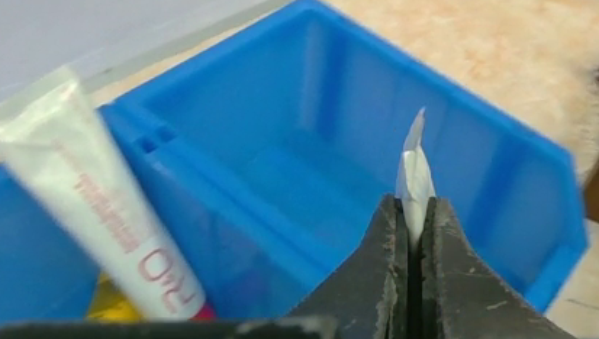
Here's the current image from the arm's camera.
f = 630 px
[request] Find which of the surface at column 174, row 219 and the surface at column 522, row 316 lies farther from the camera.
[reply] The surface at column 174, row 219.
[request] Pick the farther one: the surface at column 582, row 105 or the surface at column 77, row 184.
[reply] The surface at column 582, row 105.
[request] quick q: the surface at column 18, row 303 under 20 centimeters from the cam?
[reply] Nope.
